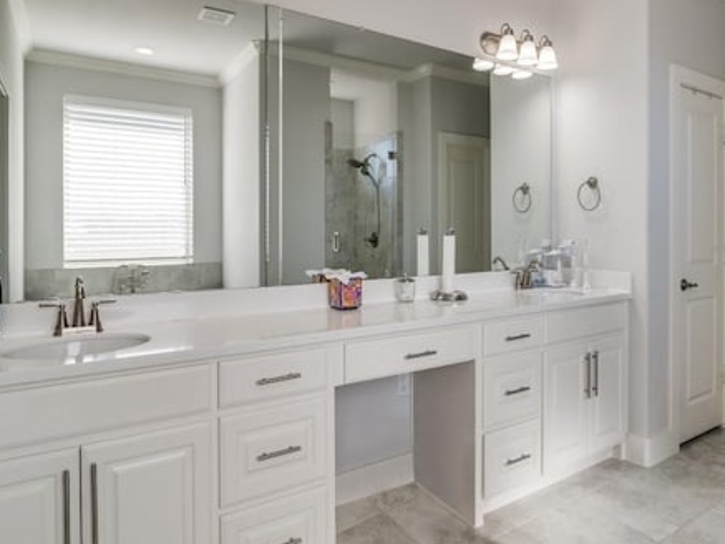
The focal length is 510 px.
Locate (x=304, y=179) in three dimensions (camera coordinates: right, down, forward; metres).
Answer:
(-0.25, -0.41, 2.22)

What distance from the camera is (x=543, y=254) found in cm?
293

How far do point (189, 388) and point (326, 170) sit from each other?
1126 millimetres

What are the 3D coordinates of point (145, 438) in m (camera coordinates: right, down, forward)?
(-0.58, 0.45, 1.48)

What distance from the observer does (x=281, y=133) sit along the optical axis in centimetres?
216

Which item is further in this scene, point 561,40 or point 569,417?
point 561,40

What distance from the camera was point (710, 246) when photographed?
9.58 ft

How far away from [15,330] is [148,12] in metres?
1.19

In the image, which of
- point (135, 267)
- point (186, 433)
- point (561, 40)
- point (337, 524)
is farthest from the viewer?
point (561, 40)

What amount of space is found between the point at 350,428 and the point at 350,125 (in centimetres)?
140

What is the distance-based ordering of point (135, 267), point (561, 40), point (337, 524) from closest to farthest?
point (135, 267) → point (337, 524) → point (561, 40)

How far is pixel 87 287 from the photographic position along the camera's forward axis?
1850mm

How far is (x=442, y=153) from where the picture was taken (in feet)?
8.66

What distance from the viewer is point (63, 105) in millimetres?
1788

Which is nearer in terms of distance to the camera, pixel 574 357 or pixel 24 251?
pixel 24 251

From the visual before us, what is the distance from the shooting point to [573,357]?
2432 millimetres

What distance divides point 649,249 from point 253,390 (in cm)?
213

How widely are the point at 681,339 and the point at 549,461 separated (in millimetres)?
1131

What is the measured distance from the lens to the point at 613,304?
258 cm

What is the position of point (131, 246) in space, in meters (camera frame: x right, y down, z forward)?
(-0.82, -0.10, 1.92)

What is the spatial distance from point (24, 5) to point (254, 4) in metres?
0.78

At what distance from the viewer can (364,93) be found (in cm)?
235
